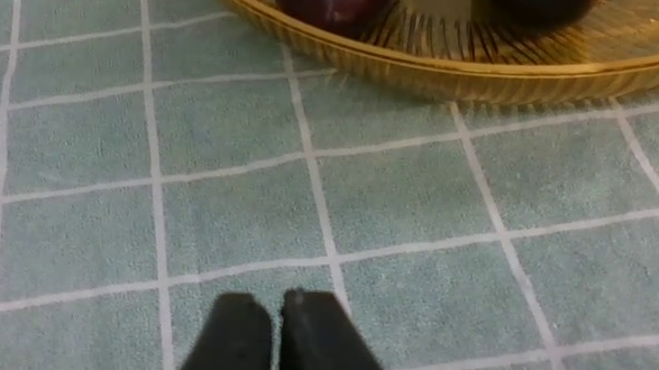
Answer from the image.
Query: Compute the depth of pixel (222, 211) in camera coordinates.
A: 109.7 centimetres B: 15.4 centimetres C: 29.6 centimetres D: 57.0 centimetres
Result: C
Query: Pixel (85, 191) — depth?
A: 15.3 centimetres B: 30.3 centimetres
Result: B
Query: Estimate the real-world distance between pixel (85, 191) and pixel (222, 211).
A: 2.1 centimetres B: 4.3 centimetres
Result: B
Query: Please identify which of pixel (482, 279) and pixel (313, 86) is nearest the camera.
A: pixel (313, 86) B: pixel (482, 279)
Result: B
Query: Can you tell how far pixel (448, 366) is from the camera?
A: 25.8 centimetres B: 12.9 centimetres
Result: A
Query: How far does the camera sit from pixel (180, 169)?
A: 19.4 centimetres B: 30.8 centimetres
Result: B
